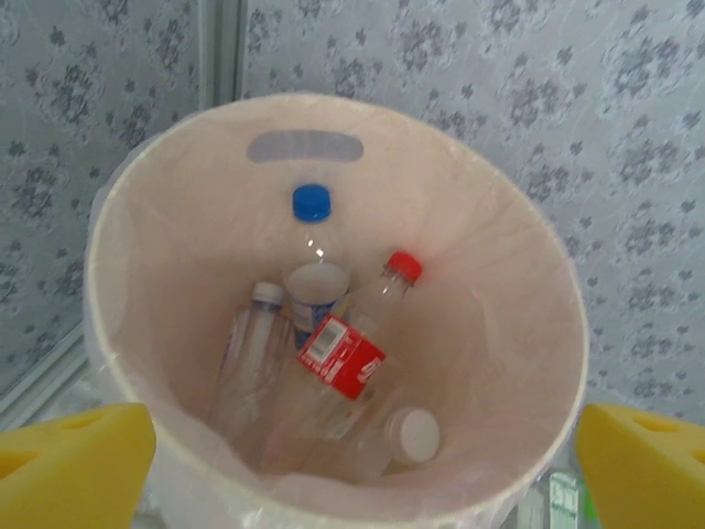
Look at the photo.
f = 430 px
Considering the gripper fingers open to 50 mm, is the blue cap located at column 311, row 203 narrow enough to fit between them?

yep

Up or down in the image: which way must the blue cap located at column 311, row 203 move to reach the white cap located at column 418, row 433?

down

Across the image, toward the white cap located at column 418, row 433, which way does the blue cap located at column 311, row 203 need to go? Left or right?

right

The bin located at column 501, row 277 is the target. Which way does the blue cap located at column 311, row 203 have to move in the image to reach it, right or left?

right

In the picture, would the red label be moved right or left to get to the bin located at column 501, row 277?

right

Toward the blue cap located at column 311, row 203 in the image: is the red label moved up or down?

up

